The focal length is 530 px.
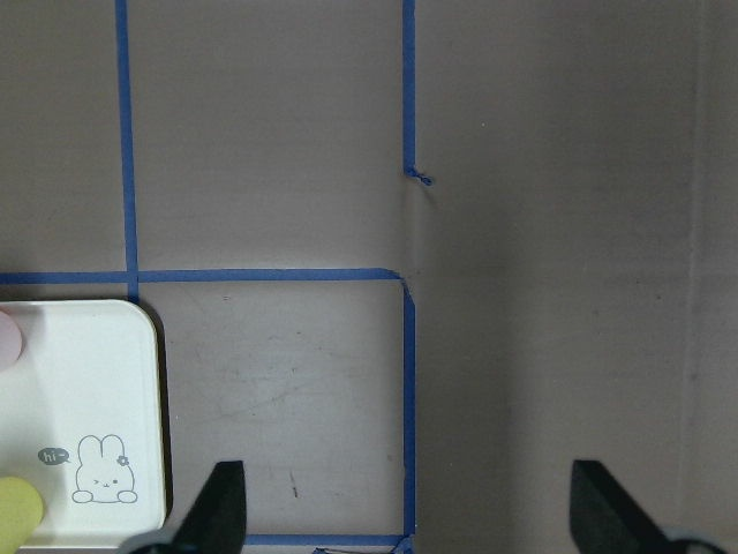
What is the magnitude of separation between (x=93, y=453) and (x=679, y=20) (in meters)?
0.62

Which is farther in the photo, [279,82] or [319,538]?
[319,538]

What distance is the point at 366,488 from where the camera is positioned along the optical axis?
47.5 cm

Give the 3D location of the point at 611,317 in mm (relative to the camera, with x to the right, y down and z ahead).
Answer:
(205, 33, 458)

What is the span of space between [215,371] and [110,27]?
304 millimetres

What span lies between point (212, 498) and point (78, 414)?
0.42 m

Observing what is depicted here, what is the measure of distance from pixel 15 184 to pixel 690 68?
577 mm

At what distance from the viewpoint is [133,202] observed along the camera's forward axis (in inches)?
18.07

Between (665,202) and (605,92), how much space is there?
0.343ft

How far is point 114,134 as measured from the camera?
45.4 centimetres

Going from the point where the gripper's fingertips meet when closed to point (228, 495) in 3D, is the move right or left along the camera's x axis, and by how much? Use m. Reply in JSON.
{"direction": "left", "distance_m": 0.047}

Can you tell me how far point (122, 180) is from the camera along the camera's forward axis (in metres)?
0.46

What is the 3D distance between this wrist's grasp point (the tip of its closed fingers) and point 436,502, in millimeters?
348

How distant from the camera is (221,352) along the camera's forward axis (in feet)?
1.53

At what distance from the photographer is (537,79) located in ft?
1.45

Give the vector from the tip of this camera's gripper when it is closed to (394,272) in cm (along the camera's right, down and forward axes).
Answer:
(0.7, -6.3, 29.9)

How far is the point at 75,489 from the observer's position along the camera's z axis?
18.84 inches

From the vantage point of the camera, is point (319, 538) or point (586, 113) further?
point (319, 538)

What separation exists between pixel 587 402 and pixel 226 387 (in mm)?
315

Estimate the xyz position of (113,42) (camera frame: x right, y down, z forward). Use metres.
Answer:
(-0.217, -0.199, 0.447)

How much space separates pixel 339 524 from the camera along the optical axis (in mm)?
479

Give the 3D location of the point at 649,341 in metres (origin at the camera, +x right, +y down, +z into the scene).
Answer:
(0.239, 0.053, 0.459)

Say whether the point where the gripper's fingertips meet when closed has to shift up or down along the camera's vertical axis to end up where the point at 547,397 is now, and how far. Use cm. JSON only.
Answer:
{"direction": "down", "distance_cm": 4.5}

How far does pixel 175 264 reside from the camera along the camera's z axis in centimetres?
46.2
